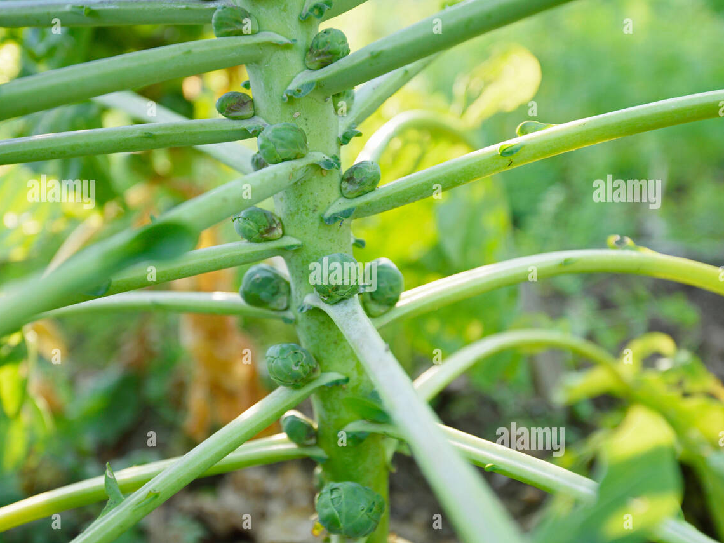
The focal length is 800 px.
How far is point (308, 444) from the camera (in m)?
0.386
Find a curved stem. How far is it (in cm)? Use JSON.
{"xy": [552, 480], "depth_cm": 31.1}
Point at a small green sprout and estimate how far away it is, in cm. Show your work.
Pixel: (348, 509)
Edge pixels: (314, 502), (383, 516)
Size in the image = √((383 − 314)² + (516 − 502)²) = 70 px
True size ≈ 3.1 cm
Distance = focal length × true size / size in the image = 800 × 3.1 / 70 = 35.4 cm
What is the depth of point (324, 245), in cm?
35.4
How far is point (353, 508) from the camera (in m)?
0.349
